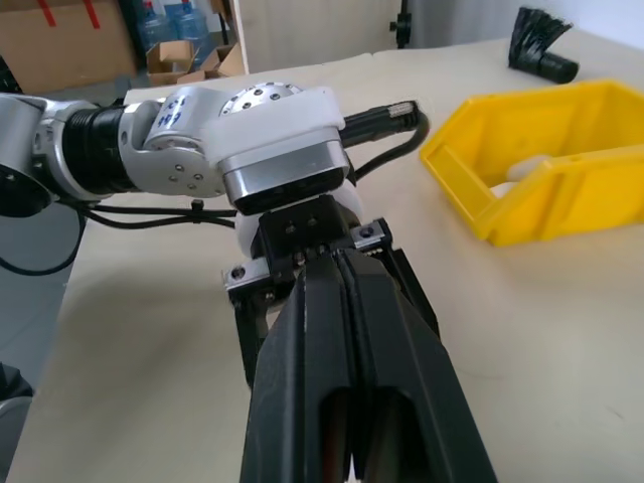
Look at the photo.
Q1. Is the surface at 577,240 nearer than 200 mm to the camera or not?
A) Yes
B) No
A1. B) No

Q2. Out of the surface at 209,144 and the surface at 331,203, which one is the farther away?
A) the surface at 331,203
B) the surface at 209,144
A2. A) the surface at 331,203

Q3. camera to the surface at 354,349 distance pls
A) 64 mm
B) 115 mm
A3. A) 64 mm

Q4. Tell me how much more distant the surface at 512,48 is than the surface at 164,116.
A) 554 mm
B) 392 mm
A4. B) 392 mm

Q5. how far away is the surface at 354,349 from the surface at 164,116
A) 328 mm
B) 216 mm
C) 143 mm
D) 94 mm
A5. B) 216 mm

